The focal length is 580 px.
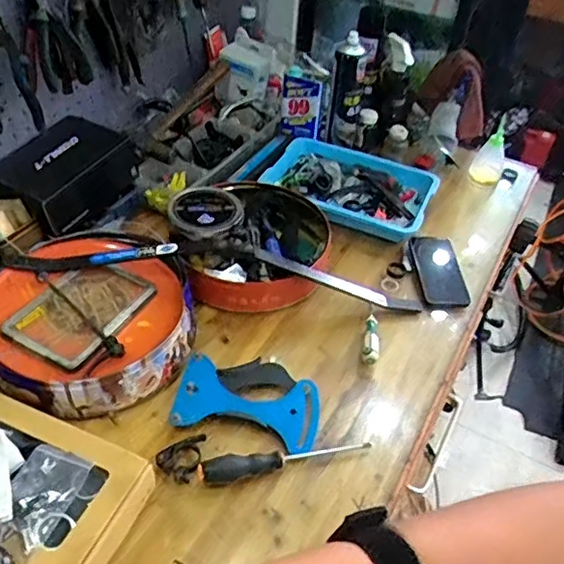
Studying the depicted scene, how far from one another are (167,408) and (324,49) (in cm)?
102.5

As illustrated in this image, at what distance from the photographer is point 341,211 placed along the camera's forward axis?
3.615 ft

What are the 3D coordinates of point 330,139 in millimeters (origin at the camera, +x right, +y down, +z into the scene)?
(104, -304, 1244)

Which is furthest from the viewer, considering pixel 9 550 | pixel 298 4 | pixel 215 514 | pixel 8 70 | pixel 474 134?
pixel 298 4

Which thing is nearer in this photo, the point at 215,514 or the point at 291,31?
the point at 215,514

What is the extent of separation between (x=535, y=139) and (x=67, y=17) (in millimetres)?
1864

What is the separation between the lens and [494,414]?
1.837 metres

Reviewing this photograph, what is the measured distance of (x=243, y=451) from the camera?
761 mm

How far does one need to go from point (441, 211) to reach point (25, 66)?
2.845 feet

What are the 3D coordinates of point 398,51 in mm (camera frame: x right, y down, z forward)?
(240, -475, 1200)

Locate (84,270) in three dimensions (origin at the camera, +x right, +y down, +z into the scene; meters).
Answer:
(-0.294, -0.017, 0.867)

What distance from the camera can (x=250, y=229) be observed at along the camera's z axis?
3.398ft

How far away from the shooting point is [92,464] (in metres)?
0.658

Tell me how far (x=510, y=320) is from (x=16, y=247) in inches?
67.14

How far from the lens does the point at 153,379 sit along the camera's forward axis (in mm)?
785

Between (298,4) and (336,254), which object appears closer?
(336,254)

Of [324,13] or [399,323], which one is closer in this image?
[399,323]

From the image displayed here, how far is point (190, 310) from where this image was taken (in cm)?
84.9

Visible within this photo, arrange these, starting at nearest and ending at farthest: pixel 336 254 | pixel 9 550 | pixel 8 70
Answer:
pixel 9 550
pixel 8 70
pixel 336 254

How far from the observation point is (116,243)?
0.883 meters

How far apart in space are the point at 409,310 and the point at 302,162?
0.417 m

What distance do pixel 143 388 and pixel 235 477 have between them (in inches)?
6.90

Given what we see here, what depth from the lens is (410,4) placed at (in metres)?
1.193
